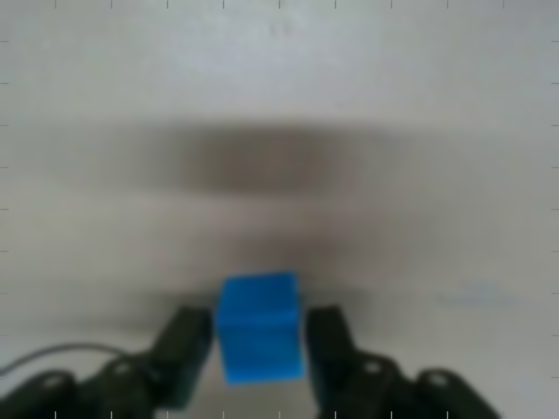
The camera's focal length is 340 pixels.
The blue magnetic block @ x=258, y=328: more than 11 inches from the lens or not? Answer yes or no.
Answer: No.
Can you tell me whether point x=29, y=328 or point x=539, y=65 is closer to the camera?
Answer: point x=539, y=65
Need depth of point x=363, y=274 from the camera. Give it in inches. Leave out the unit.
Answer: 6.7
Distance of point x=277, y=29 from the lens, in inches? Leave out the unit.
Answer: 5.3
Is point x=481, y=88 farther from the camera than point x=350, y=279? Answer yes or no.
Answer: No.
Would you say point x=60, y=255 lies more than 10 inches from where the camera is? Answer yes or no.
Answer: No.
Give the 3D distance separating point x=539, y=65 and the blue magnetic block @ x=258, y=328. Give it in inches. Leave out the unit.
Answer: 6.3
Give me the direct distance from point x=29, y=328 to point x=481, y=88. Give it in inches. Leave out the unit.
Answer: 9.8
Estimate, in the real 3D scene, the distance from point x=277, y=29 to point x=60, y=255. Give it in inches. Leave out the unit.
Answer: 5.7
